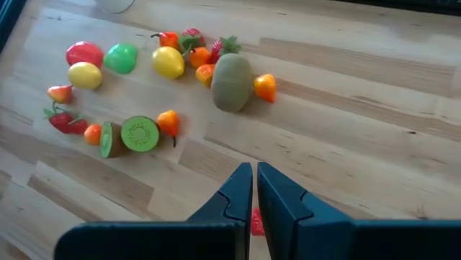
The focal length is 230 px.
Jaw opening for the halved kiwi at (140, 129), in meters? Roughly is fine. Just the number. 0.05
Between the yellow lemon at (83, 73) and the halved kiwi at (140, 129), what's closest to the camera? halved kiwi
